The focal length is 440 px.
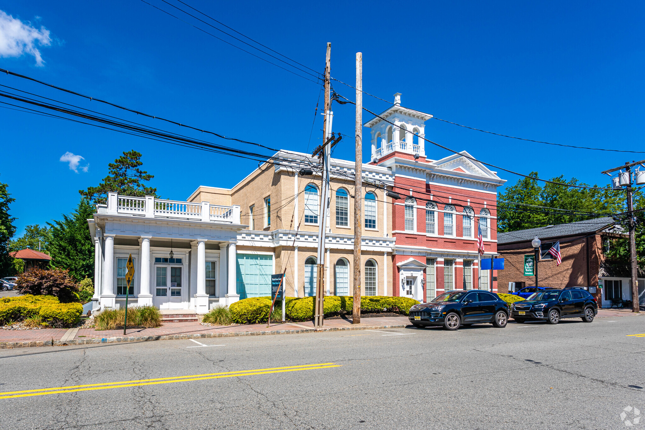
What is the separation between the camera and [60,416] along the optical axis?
594cm

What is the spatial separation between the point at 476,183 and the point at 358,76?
646 inches

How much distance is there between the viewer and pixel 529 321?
871 inches

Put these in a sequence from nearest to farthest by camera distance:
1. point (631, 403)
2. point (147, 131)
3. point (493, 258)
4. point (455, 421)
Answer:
point (455, 421) → point (631, 403) → point (147, 131) → point (493, 258)

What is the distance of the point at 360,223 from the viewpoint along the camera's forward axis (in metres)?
19.3

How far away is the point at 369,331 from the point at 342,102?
9735 mm

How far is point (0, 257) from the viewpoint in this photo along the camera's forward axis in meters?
42.3

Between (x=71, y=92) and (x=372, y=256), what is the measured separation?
62.8 ft

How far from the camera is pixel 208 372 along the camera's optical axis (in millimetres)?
8828

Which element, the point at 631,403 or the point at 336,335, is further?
the point at 336,335

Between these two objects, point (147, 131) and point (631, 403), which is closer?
point (631, 403)

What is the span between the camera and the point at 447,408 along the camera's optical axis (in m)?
6.45

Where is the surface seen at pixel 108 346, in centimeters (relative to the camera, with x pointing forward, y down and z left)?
(1295, 389, 630)

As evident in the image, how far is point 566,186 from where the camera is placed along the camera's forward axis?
58.3 metres

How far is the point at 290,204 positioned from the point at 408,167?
28.7 ft

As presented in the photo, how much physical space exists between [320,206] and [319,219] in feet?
2.12

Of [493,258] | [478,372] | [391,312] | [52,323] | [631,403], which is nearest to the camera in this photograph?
[631,403]

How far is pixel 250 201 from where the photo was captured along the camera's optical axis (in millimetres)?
29344

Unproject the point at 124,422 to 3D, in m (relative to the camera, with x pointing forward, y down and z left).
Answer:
(5.73, 2.70, 2.58)

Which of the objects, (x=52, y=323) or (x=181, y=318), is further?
(x=181, y=318)

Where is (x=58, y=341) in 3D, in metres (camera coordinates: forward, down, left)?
(13.42, 3.87, 8.06)

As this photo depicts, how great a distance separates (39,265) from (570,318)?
250 ft

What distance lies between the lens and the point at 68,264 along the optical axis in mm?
30500
